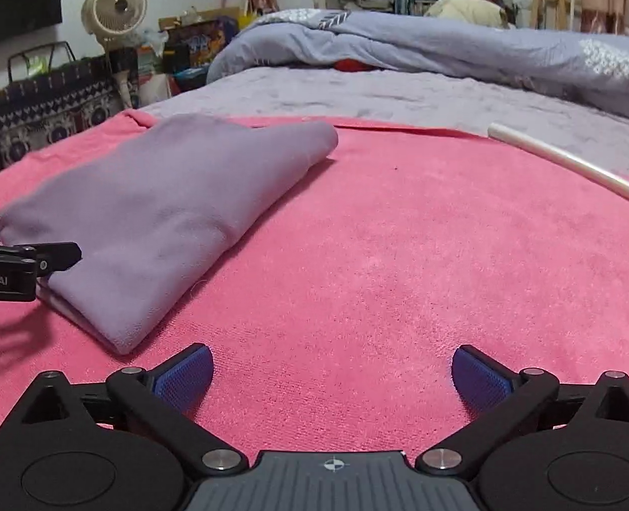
- the spot at pixel <272, 394> depth from viewpoint: 0.14 metres
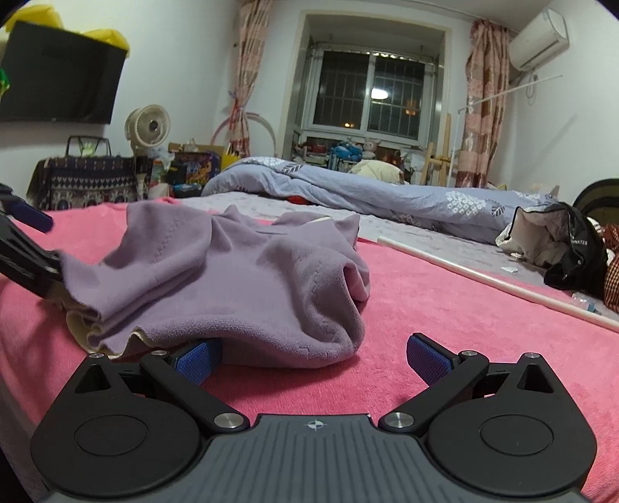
- the spot at pixel <440, 153> depth from viewpoint: 2.28 metres
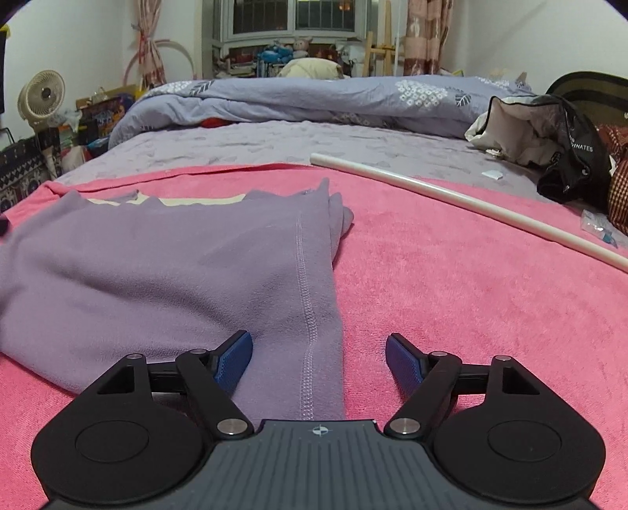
- the spot at pixel <491, 404> depth from viewpoint: 0.06 metres
